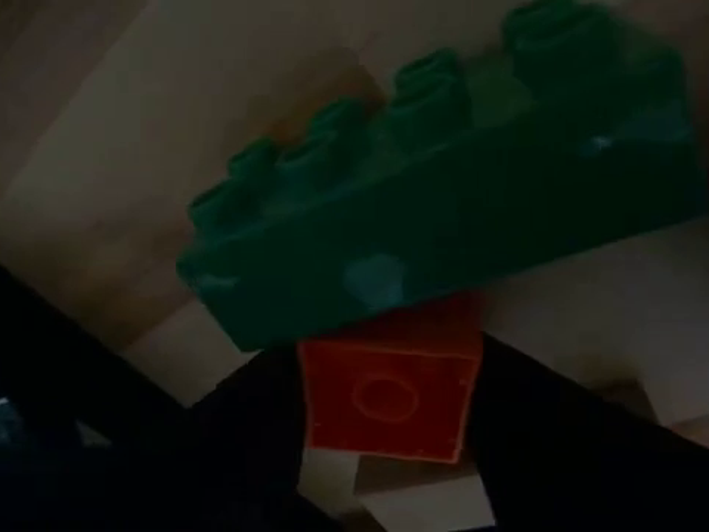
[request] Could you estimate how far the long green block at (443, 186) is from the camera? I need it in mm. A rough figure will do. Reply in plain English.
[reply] Approximately 56 millimeters.
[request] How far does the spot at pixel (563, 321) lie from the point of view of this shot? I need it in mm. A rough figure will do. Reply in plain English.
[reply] I'd say 101 millimeters.
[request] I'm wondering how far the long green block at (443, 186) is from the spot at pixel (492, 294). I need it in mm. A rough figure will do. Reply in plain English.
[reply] About 50 millimeters apart.
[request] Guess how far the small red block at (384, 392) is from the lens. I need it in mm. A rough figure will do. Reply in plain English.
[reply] The camera is 89 millimeters from the small red block at (384, 392).
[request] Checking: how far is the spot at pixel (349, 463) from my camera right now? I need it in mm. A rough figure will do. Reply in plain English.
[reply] Around 140 millimeters.
